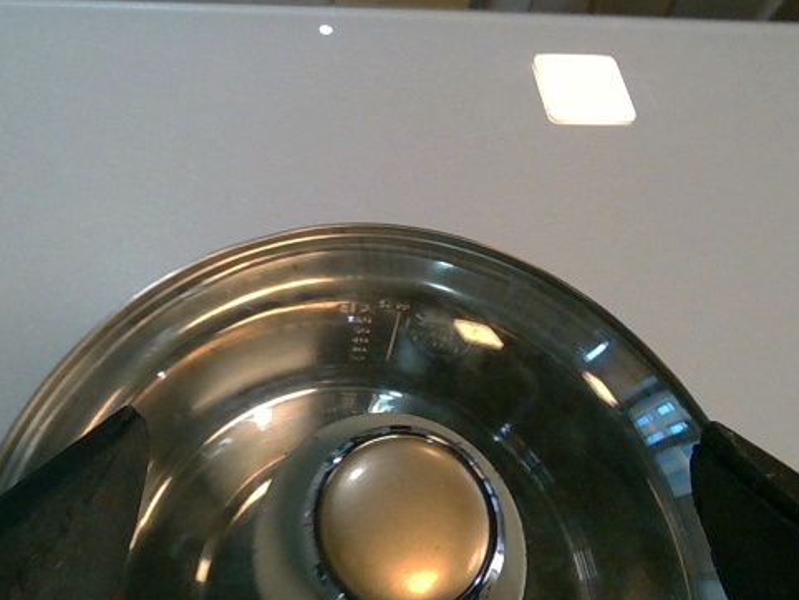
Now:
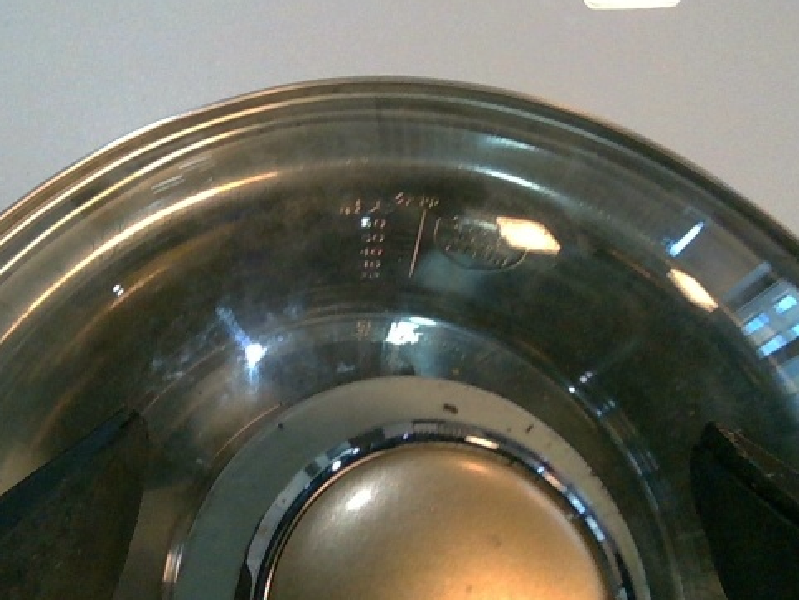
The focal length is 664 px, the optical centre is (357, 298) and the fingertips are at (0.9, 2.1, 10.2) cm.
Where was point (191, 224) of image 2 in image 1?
[243, 314]
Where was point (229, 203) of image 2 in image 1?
[267, 301]
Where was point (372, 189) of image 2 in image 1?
[364, 296]
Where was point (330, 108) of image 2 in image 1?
[338, 242]
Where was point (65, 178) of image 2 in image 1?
[158, 285]
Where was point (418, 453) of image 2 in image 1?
[398, 441]
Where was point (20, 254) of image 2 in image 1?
[127, 335]
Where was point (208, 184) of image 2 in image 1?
[252, 289]
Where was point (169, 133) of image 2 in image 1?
[224, 252]
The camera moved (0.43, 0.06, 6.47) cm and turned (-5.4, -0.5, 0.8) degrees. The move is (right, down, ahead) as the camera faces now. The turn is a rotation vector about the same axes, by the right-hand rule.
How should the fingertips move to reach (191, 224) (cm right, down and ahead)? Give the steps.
Match in image 1: (243, 314)
Lens distortion: small
Without the rotation = (243, 314) rotated by (5.4, 0.5, -0.8) degrees = (249, 253)
Disparity in x = 249 - 191 = 58 px
Pixels from centre = 249 - 357 = -108 px
Depth = (focal length * move right - pixels from centre * move ahead) / disparity = (664 * 0.43 - (-108) * 6.47) / 58 = (285.52 - (-698.76)) / 58 = 984.28 / 58 = 17.0 cm
Right of the camera = (x - centre x) * depth / focal length = (191 - 357) * 17.0 / 664 = -4.2 cm
Down from the camera = (y - centre y) * depth / focal length = (224 - 298) * 17.0 / 664 = -1.9 cm
Offset = (right, down, depth) - fingertips = (-4.2, -1.9, 17.0) - (0.9, 2.1, 10.2) = (-5.1, -4.0, 6.8) cm
Between the fingers? no
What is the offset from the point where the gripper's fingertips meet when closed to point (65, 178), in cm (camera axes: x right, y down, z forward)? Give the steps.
Match in image 1: (158, 285)
Lens distortion: small
Without the rotation = (158, 285) rotated by (5.4, 0.5, -0.8) degrees = (163, 225)
Disparity in x = 163 - 65 = 98 px
Pixels from centre = 163 - 357 = -194 px
Depth = (focal length * move right - pixels from centre * move ahead) / disparity = (664 * 0.43 - (-194) * 6.47) / 98 = (285.52 - (-1255.18)) / 98 = 1540.7 / 98 = 15.7 cm
Right of the camera = (x - centre x) * depth / focal length = (65 - 357) * 15.7 / 664 = -6.9 cm
Down from the camera = (y - centre y) * depth / focal length = (178 - 298) * 15.7 / 664 = -2.8 cm
Offset = (right, down, depth) - fingertips = (-6.9, -2.8, 15.7) - (0.9, 2.1, 10.2) = (-7.8, -4.9, 5.5) cm
Between the fingers? no
